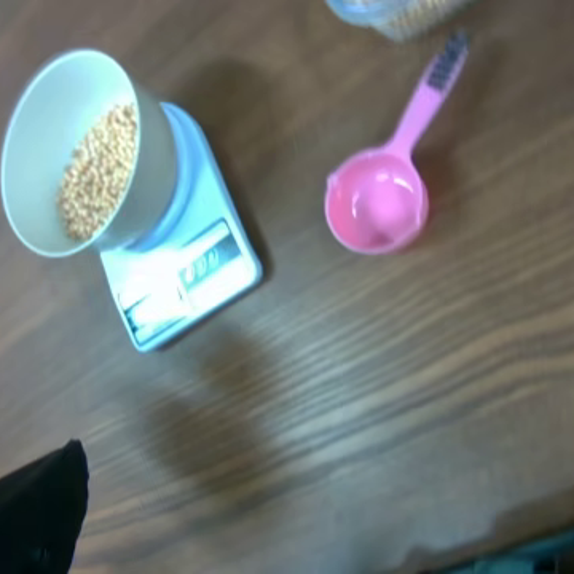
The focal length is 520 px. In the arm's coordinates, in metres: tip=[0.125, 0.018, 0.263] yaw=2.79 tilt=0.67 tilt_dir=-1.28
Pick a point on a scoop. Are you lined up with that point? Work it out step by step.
Scoop: pixel (377, 196)
Going straight down, the gripper lands at: (515, 374)
Error right in the image ≈ -0.092 m
Error up in the image ≈ 0.125 m
Image right, in the arm's axes = (cos(yaw), sin(yaw)) = (cos(2.79), sin(2.79)) = (-0.939, 0.344)
Image up, in the arm's axes = (-sin(yaw), cos(yaw)) = (-0.344, -0.939)
Move = error right · image right + error up · image up = -0.092 · (-0.939, 0.344) + 0.125 · (-0.344, -0.939) = (0.043, -0.149) m
New position = tip + move = (0.125, 0.018) + (0.043, -0.149) = (0.168, -0.131) m
Distance to move = √(0.043² + (-0.149)²) = 0.155 m
Lined up (within 0.02 m)? 0.155 ≥ 0.02, so no
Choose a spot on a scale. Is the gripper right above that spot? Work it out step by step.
Scale: pixel (188, 268)
Going straight down, the gripper lands at: (515, 374)
Error right in the image ≈ -0.270 m
Error up in the image ≈ 0.082 m
Image right, in the arm's axes = (cos(yaw), sin(yaw)) = (cos(2.79), sin(2.79)) = (-0.939, 0.344)
Image up, in the arm's axes = (-sin(yaw), cos(yaw)) = (-0.344, -0.939)
Move = error right · image right + error up · image up = -0.270 · (-0.939, 0.344) + 0.082 · (-0.344, -0.939) = (0.225, -0.170) m
New position = tip + move = (0.125, 0.018) + (0.225, -0.170) = (0.350, -0.152) m
Distance to move = √(0.225² + (-0.170)²) = 0.282 m
Lined up (within 0.02 m)? 0.282 ≥ 0.02, so no
